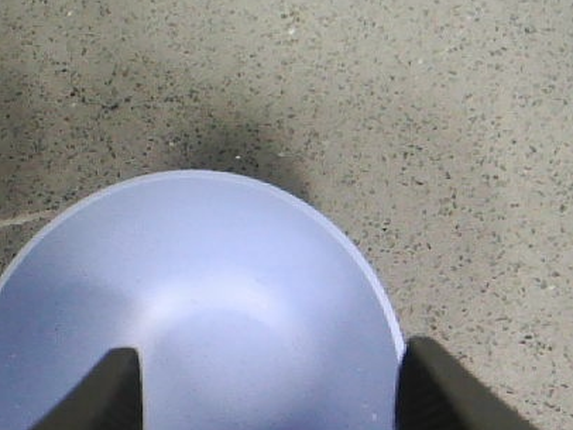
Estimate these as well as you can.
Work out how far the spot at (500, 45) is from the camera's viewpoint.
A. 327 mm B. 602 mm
A. 327 mm
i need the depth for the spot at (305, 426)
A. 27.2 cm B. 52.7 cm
A. 27.2 cm
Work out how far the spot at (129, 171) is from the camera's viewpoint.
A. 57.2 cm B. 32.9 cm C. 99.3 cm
B. 32.9 cm
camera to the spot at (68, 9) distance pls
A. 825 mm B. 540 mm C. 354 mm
C. 354 mm
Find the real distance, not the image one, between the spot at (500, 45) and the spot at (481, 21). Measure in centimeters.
1.5 cm
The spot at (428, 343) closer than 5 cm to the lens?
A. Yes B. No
B. No
